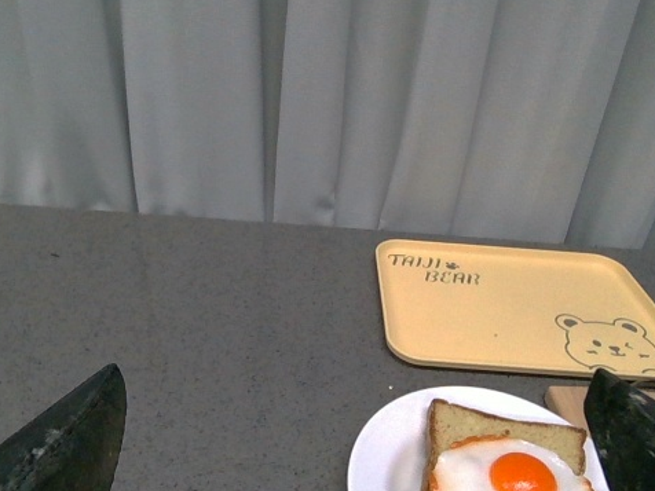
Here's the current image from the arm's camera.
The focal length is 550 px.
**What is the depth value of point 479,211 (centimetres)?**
approximately 75.4 centimetres

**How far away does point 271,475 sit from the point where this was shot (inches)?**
approximately 15.5 inches

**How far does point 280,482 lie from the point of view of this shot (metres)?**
approximately 0.390 metres

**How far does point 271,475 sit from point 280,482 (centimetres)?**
approximately 0.8 centimetres

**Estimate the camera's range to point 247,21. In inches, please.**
approximately 24.5 inches

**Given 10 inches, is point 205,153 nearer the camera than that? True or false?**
false

